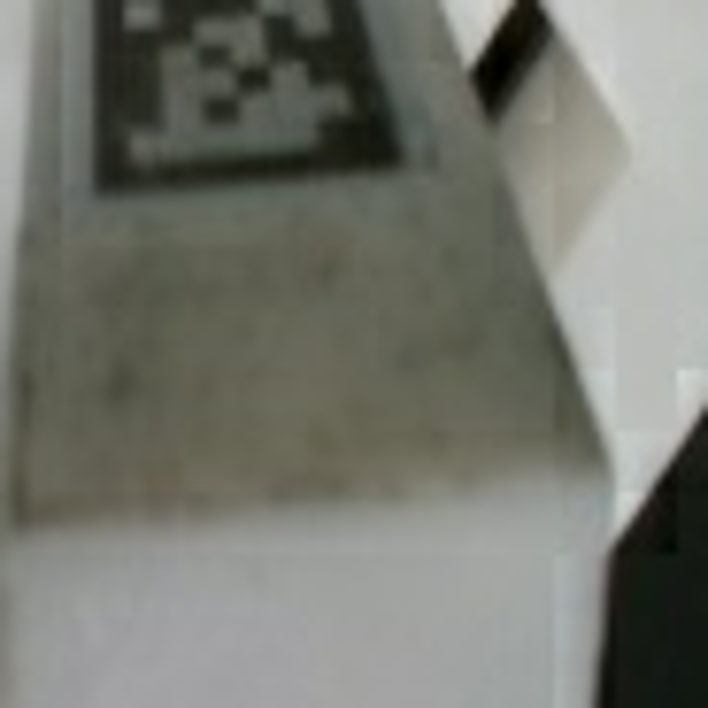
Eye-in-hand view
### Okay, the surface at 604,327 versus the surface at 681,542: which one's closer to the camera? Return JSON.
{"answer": "surface at 604,327"}

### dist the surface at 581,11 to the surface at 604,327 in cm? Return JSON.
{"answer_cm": 2.1}

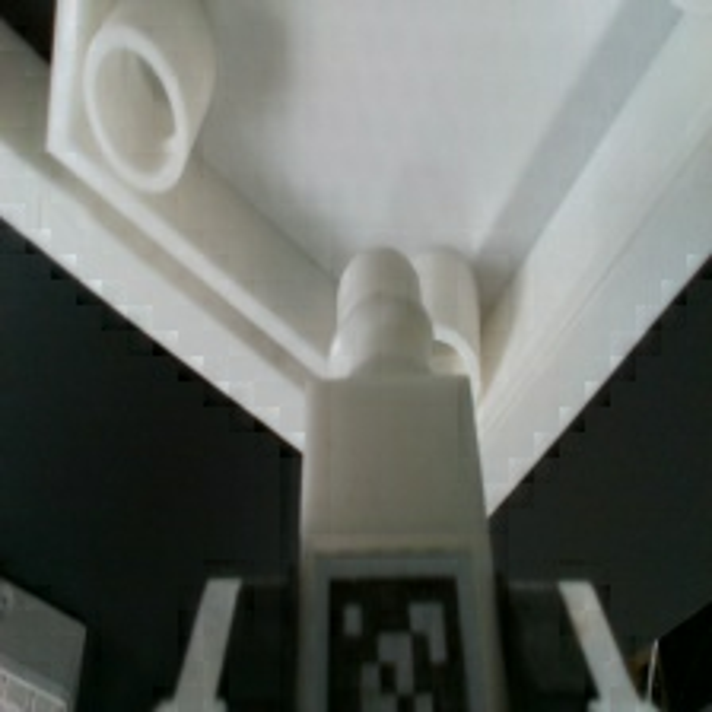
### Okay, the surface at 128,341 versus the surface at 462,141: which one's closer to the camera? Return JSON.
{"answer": "surface at 462,141"}

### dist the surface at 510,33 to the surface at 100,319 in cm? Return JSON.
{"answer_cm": 18.7}

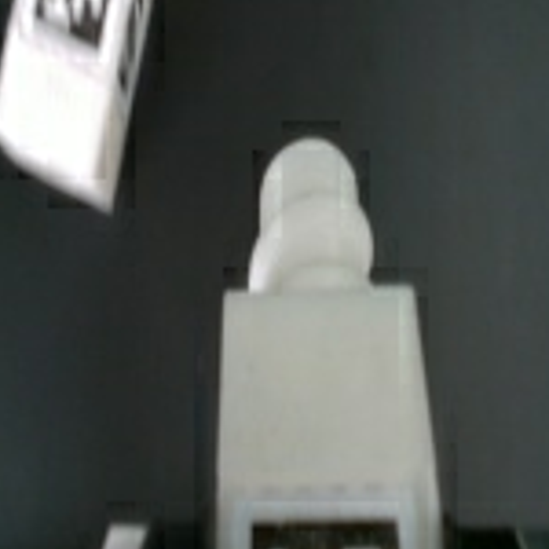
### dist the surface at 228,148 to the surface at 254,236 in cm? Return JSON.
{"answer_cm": 2.0}

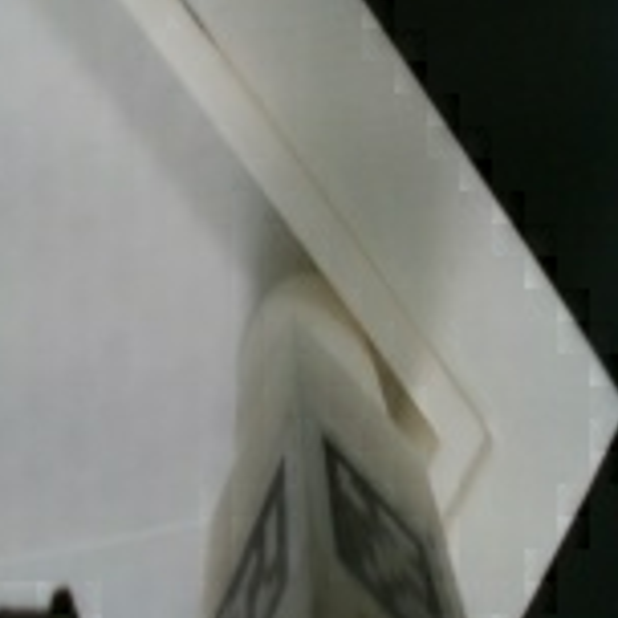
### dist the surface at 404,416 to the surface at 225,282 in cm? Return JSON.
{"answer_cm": 4.6}

